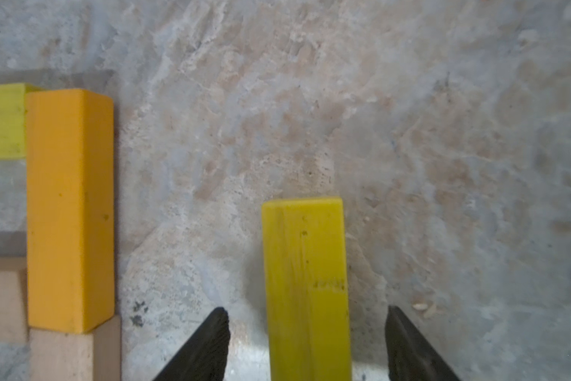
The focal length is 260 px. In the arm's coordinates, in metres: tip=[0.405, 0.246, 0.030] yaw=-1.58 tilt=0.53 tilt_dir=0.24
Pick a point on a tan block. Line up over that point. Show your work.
Tan block: pixel (71, 360)
Going straight down, the gripper lands at: (304, 318)
Error right in the image ≈ -0.099 m
Error up in the image ≈ -0.023 m
Image right, in the arm's axes = (cos(yaw), sin(yaw)) = (cos(-1.58), sin(-1.58)) = (-0.009, -1.000)
Image up, in the arm's axes = (-sin(yaw), cos(yaw)) = (1.000, -0.009)
Move = error right * image right + error up * image up = -0.099 * (-0.009, -1.000) + (-0.023) * (1.000, -0.009) = (-0.022, 0.099) m
New position = tip + move = (0.405, 0.246) + (-0.022, 0.099) = (0.383, 0.345) m
Distance to move = sqrt((-0.022)^2 + 0.099^2) = 0.101 m
Lined up to begin with (within 0.02 m)? 0.101 >= 0.02, so no
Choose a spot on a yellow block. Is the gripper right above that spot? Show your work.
Yellow block: pixel (304, 258)
Going straight down, the gripper lands at: (304, 318)
Error right in the image ≈ 0.002 m
Error up in the image ≈ 0.022 m
Image right, in the arm's axes = (cos(yaw), sin(yaw)) = (cos(-1.58), sin(-1.58)) = (-0.009, -1.000)
Image up, in the arm's axes = (-sin(yaw), cos(yaw)) = (1.000, -0.009)
Move = error right * image right + error up * image up = 0.002 * (-0.009, -1.000) + 0.022 * (1.000, -0.009) = (0.022, -0.002) m
New position = tip + move = (0.405, 0.246) + (0.022, -0.002) = (0.427, 0.244) m
Distance to move = sqrt(0.022^2 + (-0.002)^2) = 0.022 m
Lined up (within 0.02 m)? 0.022 >= 0.02, so no
